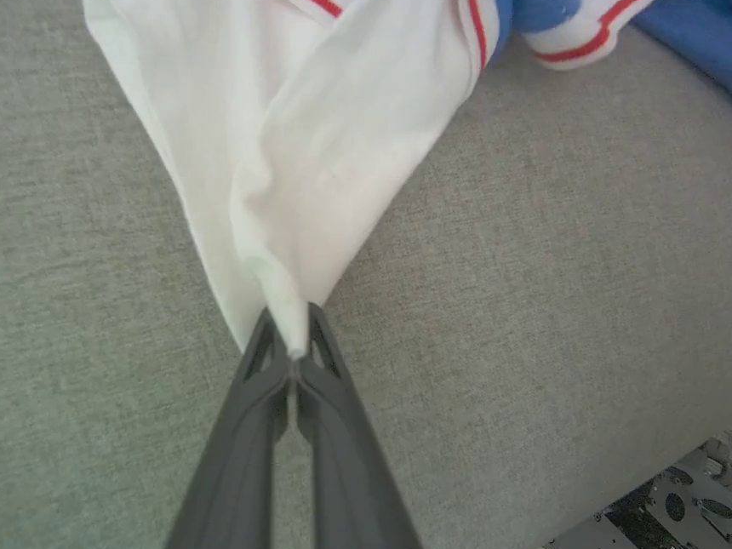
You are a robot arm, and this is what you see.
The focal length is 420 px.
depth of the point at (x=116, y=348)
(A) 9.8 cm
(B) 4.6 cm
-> (A) 9.8 cm
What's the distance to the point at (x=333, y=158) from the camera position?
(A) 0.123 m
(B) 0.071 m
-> (A) 0.123 m
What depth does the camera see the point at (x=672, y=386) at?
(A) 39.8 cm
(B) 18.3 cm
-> (B) 18.3 cm
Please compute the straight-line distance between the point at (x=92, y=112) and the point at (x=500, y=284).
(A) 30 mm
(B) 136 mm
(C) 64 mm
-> (B) 136 mm
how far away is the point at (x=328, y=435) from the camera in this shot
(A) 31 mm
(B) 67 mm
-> (B) 67 mm
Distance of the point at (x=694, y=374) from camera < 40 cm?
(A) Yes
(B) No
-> (A) Yes
